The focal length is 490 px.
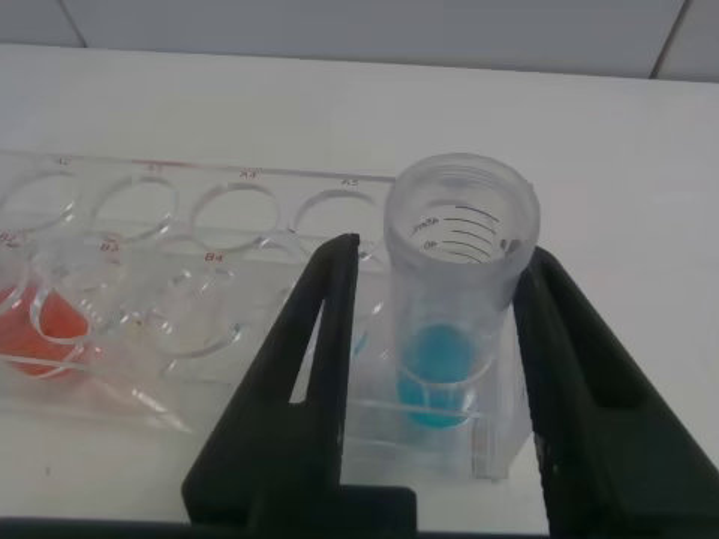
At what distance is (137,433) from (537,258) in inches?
6.82

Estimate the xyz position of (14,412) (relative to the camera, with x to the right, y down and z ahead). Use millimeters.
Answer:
(-144, 60, 211)

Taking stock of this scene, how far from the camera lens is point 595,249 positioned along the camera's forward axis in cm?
23.4

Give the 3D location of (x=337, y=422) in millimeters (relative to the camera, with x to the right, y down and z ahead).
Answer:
(-3, 24, 77)

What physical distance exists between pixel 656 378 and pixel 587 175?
0.392ft

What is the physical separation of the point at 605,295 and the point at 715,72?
0.20 meters

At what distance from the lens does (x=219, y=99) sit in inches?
12.90

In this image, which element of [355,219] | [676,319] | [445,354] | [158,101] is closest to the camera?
[445,354]

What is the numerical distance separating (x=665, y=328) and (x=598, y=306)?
0.03 metres

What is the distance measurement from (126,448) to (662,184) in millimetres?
290

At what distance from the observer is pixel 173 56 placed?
0.36 metres

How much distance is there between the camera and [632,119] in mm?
287

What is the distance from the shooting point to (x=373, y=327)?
0.21 m

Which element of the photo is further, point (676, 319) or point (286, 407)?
point (676, 319)

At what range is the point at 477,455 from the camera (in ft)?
0.60

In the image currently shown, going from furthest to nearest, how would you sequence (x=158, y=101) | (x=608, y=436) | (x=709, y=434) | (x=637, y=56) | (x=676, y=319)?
(x=158, y=101), (x=637, y=56), (x=676, y=319), (x=709, y=434), (x=608, y=436)

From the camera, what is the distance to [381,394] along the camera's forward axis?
0.19 meters

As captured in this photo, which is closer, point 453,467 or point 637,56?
point 453,467

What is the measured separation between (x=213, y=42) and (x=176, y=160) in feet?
0.34

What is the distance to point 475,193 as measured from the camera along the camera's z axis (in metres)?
0.12

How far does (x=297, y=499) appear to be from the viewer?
0.210 ft

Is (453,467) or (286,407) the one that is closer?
(286,407)

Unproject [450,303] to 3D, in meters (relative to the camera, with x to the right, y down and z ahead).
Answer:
(0.021, 0.008, 0.109)
